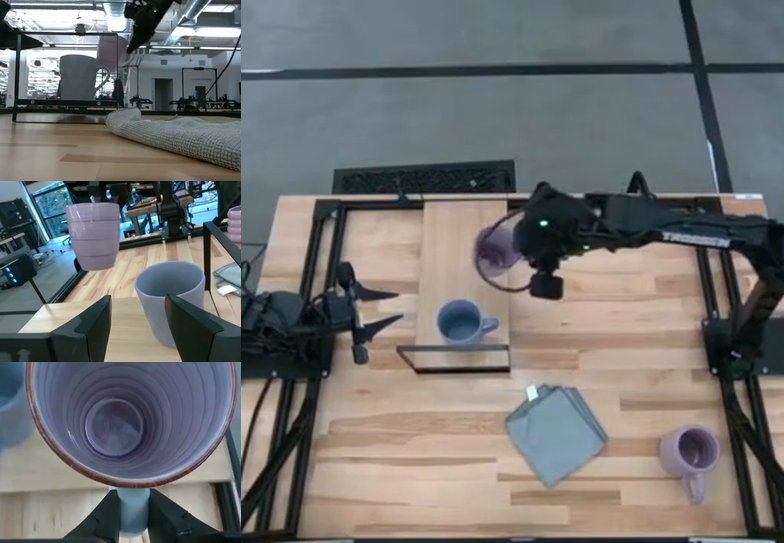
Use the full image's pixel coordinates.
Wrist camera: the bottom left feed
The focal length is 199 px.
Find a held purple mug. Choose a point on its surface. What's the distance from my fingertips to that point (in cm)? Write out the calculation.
Where the fingertips would meet: pixel (128, 496), depth ~ 10.9 cm
Held purple mug: pixel (131, 418), depth ~ 16.1 cm
Forward = object depth - fingertip depth = 16.1 - 10.9 = 5.2 cm
Right of the fingertips ~ 0.7 cm
Down from the fingertips ~ -5.4 cm
Total distance = sqrt(forward**2 + right**2 + down**2) = sqrt(5.2**2 + 0.7**2 + (-5.4)**2) = 7.5 cm
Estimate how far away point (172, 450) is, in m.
0.11
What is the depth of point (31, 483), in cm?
25.0
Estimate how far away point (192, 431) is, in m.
0.10
